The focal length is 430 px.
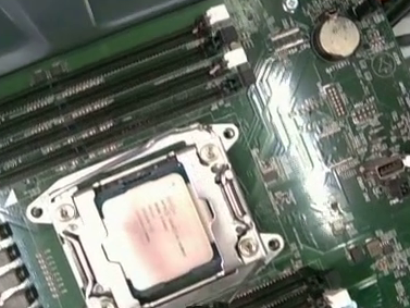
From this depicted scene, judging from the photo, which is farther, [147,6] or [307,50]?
[307,50]

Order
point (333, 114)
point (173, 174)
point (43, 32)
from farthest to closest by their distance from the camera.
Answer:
point (333, 114)
point (173, 174)
point (43, 32)

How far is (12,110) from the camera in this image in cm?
18.9

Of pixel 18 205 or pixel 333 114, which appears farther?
pixel 333 114

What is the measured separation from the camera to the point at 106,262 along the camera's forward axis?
187mm

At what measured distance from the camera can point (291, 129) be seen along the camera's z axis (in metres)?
0.207

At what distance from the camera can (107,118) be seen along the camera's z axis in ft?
0.638

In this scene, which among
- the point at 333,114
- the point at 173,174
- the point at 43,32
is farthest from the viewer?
the point at 333,114

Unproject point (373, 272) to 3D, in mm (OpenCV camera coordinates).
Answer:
(81, 57, 210)

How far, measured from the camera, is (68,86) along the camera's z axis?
192 millimetres

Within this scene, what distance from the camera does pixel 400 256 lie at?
21.3cm

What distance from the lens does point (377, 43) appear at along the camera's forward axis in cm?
21.5

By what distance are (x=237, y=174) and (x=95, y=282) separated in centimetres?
8.0

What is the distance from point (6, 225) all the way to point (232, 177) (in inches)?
4.08

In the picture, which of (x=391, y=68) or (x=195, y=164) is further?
(x=391, y=68)

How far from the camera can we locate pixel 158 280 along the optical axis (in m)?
0.188

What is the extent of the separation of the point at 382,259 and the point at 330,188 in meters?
0.043

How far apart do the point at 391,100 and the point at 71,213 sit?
161 mm

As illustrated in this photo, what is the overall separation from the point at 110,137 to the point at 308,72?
0.325 feet

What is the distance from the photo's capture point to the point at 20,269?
0.187 meters

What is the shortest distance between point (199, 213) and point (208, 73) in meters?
0.064

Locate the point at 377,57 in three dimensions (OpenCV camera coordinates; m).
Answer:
(0.085, -0.047, 0.215)

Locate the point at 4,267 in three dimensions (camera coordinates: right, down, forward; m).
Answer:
(-0.088, 0.050, 0.185)
